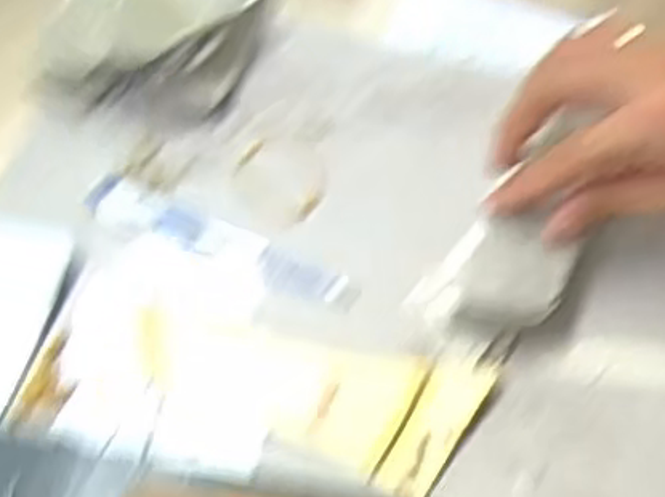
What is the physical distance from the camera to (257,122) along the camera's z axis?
502 mm

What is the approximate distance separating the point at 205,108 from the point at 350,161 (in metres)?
0.079

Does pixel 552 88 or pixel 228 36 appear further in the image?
pixel 228 36

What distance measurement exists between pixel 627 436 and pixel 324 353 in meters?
0.134

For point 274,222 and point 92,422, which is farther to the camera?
point 274,222

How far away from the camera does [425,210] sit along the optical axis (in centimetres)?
46.7

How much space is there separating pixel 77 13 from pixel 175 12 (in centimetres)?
6.2

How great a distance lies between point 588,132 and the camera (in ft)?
1.311

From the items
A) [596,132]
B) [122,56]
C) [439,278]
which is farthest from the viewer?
[122,56]

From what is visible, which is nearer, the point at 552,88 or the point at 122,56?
the point at 552,88

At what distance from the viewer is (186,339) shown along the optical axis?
0.442 m

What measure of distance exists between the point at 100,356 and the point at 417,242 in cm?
15.2

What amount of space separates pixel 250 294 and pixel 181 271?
34mm

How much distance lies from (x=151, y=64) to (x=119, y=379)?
162mm

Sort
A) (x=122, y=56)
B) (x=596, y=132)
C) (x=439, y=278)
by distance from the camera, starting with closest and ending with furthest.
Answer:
(x=596, y=132) < (x=439, y=278) < (x=122, y=56)

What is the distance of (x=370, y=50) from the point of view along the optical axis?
53.3cm

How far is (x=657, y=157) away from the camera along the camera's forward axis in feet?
1.303

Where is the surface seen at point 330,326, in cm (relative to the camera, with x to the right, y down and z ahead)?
(-0.1, 3.5, 44.8)

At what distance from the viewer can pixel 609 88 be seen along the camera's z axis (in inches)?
15.82

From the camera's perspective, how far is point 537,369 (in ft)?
1.431

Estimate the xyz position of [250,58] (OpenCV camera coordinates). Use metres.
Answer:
(-0.042, -0.097, 0.515)

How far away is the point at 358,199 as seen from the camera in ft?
1.579

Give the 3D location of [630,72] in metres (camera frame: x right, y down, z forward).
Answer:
(0.117, -0.068, 0.397)
